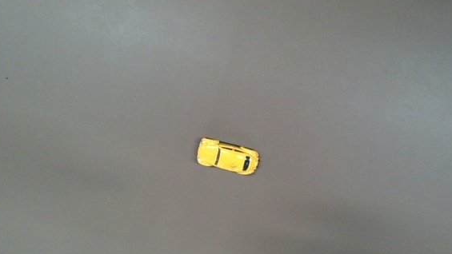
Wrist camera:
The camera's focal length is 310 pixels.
Operator: How long would the car be if I held it up to a ruler? [centimetres] Format: JSON
Robot: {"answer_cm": 10.8}
Operator: In this picture, how far from the camera is the car? [centimetres] Format: JSON
Robot: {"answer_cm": 51.7}
Operator: Is the car's width under 3.1 cm? Format: JSON
Robot: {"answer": false}
